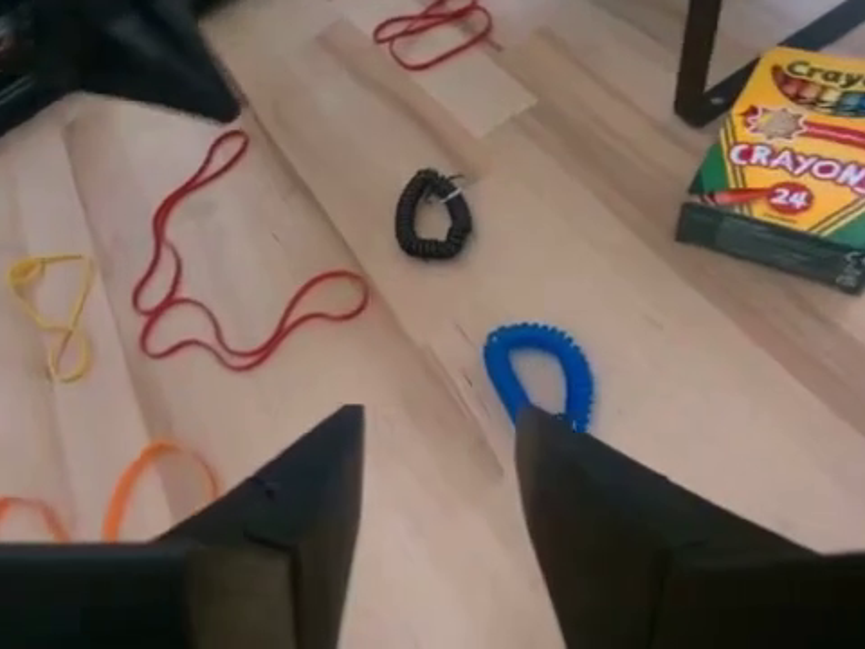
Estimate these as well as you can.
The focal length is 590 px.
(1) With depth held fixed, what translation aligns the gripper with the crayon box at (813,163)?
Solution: Getting the TCP in line with the crayon box takes 15.4 centimetres right and 3.6 centimetres up.
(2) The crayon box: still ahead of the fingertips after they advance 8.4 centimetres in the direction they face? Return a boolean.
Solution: true
